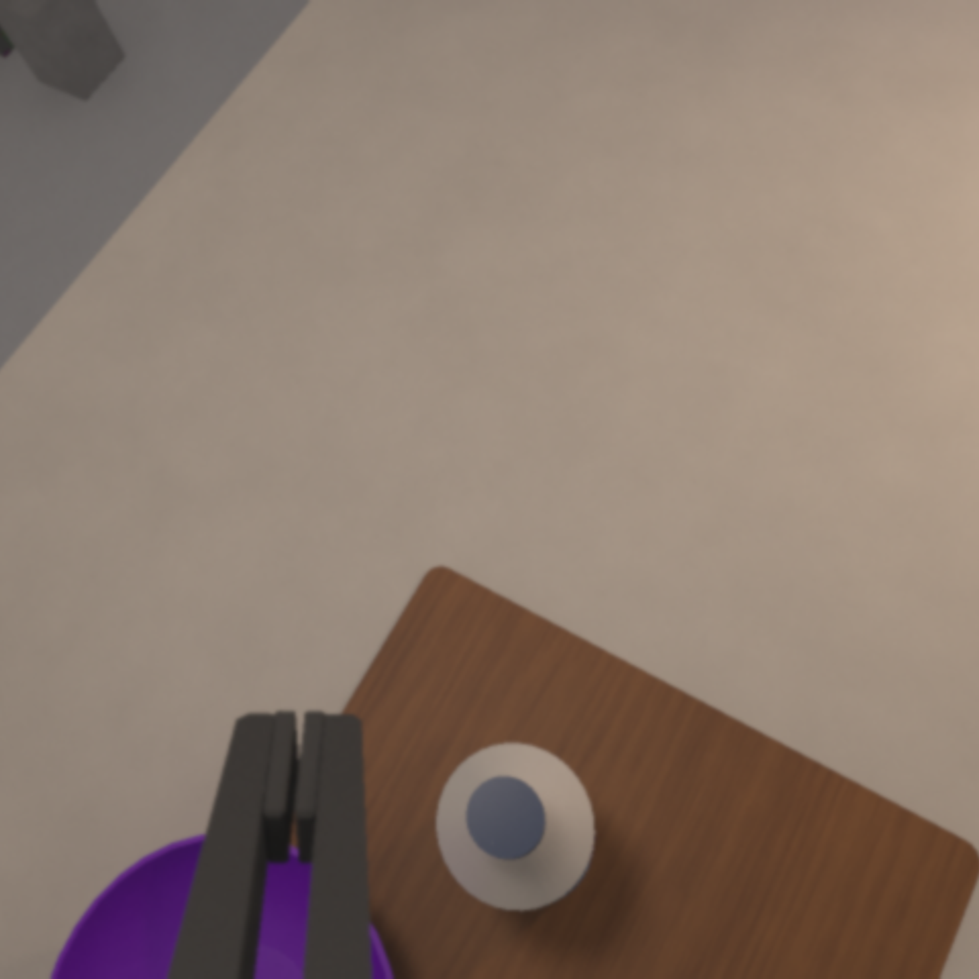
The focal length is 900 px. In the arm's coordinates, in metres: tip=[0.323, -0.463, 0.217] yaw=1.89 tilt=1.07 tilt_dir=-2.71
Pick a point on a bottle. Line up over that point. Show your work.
Bottle: at (514, 827)
Going straight down, the gripper lands at: (496, 836)
Error right in the image ≈ 0.006 m
Error up in the image ≈ 0.003 m
Image right, in the arm's axes = (cos(yaw), sin(yaw)) = (cos(1.89), sin(1.89)) = (-0.314, 0.949)
Image up, in the arm's axes = (-sin(yaw), cos(yaw)) = (-0.949, -0.314)
Move = error right × image right + error up × image up = 0.006 × (-0.314, 0.949) + 0.003 × (-0.949, -0.314) = (-0.005, 0.005) m
Target = tip + move = (0.323, -0.463) + (-0.005, 0.005) = (0.318, -0.458) m
Length of the move = √((-0.005)² + 0.005²) = 0.007 m
Lined up before moving (within 0.02 m)? 0.007 < 0.02, so yes
